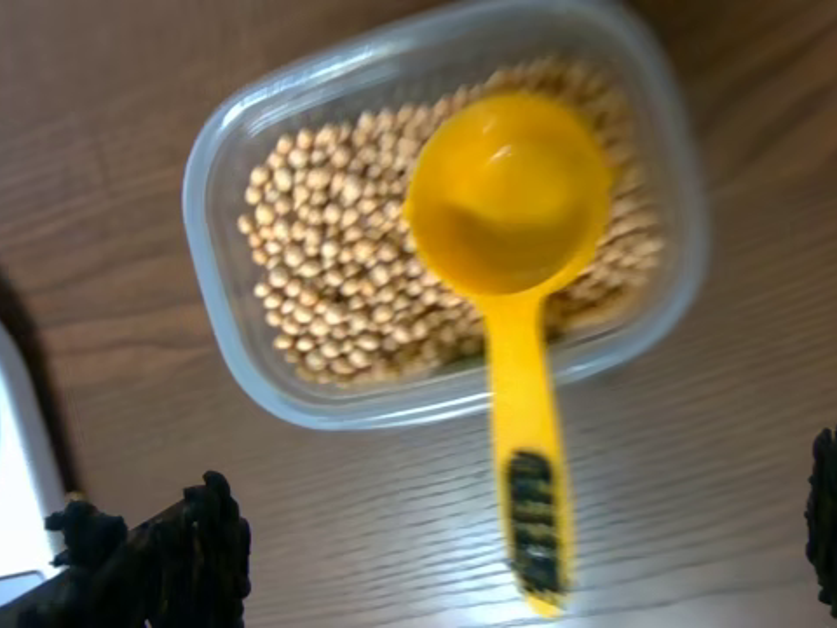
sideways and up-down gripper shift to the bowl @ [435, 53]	left: 2.3 centimeters, then up: 7.1 centimeters
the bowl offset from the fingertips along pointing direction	12.5 centimeters
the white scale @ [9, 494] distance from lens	26.2 centimeters
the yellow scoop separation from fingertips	12.2 centimeters
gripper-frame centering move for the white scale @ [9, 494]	left: 23.2 centimeters, then down: 11.5 centimeters
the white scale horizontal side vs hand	left
